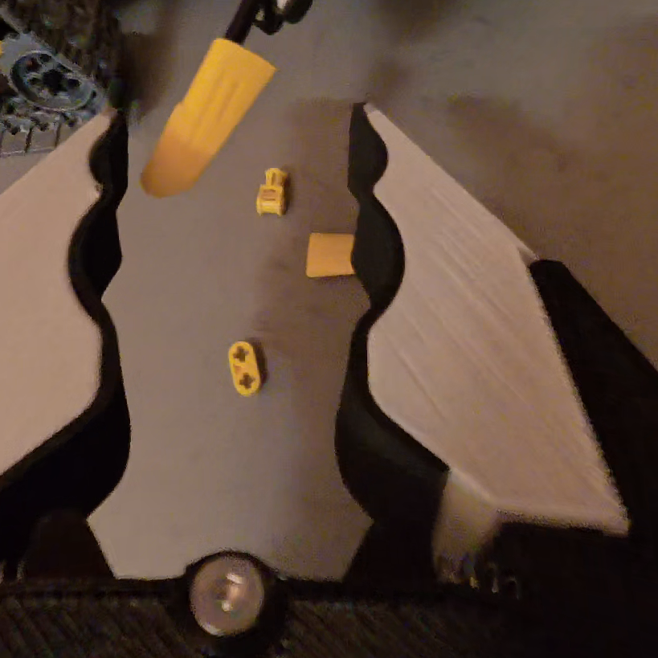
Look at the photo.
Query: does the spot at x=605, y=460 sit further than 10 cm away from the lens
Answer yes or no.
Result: No
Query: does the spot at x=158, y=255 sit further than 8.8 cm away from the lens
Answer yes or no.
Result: Yes
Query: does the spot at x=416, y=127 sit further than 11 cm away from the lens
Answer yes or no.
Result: Yes
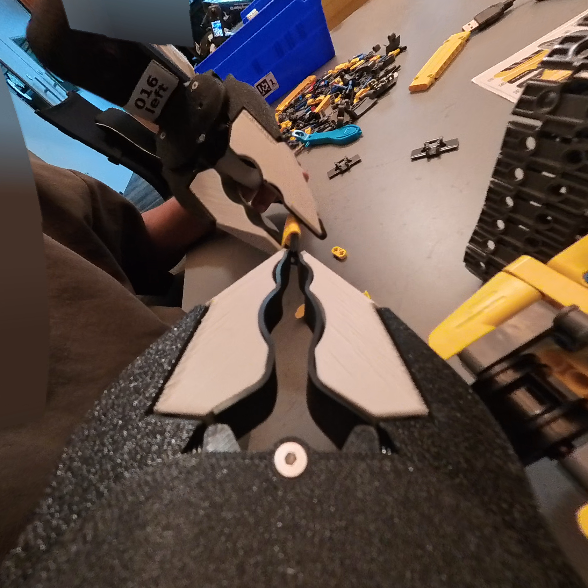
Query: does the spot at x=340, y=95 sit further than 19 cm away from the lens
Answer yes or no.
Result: Yes
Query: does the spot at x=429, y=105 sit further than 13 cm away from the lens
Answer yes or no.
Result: Yes
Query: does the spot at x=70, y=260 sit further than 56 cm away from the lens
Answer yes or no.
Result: No
